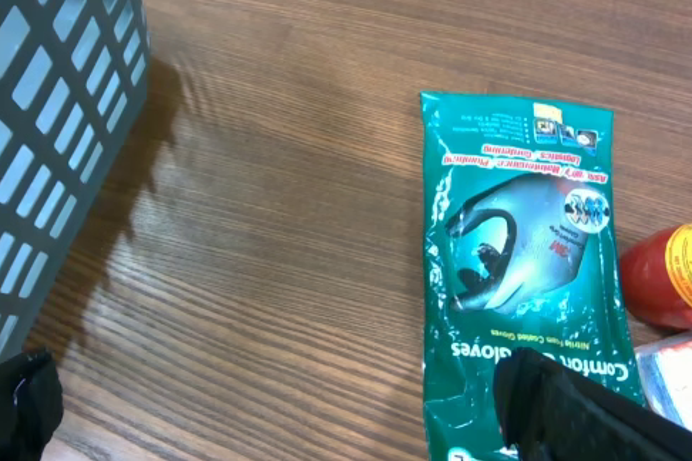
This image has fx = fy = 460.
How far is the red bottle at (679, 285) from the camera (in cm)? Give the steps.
True size ≈ 6.2 cm
Edges: (679, 226), (679, 327)
Size in the image = 327 − 226 = 101 px
Depth = focal length × true size / size in the image = 460 × 6.2 / 101 = 28.2 cm
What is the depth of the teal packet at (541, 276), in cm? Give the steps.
True size ≈ 12.3 cm
Edges: (426, 278), (617, 276)
Size in the image = √((617 − 426)² + (278 − 276)²) = 191 px
Depth = focal length × true size / size in the image = 460 × 12.3 / 191 = 29.6 cm
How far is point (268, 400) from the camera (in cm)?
28.4
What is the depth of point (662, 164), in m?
0.341
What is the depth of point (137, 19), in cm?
27.2
